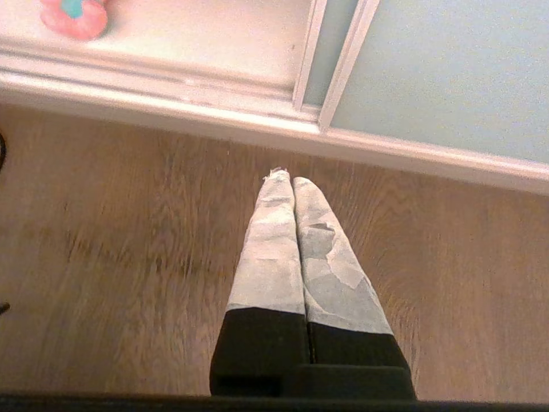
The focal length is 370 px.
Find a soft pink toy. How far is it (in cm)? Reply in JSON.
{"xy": [74, 18], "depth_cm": 65.6}
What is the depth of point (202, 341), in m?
0.62
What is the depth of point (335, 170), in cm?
73.1
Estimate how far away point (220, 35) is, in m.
0.72
